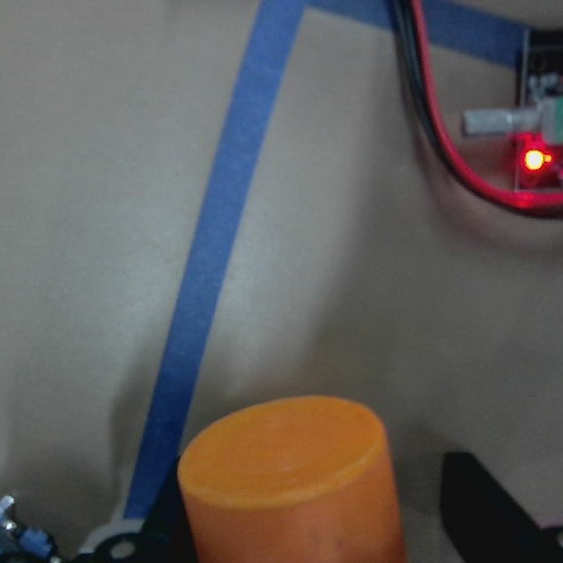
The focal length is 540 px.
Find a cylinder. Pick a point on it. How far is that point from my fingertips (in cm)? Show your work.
Where the fingertips would meet: at (320, 478), depth ≈ 16.0 cm
Cylinder: at (287, 481), depth ≈ 10.2 cm
Ahead = object depth - fingertip depth = 10.2 - 16.0 = -5.8 cm
Right of the fingertips ≈ -1.1 cm
Down from the fingertips ≈ -2.0 cm
Distance = sqrt(ahead^2 + right^2 + down^2) = sqrt((-5.8)^2 + (-1.1)^2 + (-2.0)^2) = 6.2 cm
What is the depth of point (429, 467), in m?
0.15
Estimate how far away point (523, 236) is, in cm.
13.6
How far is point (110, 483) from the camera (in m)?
0.15
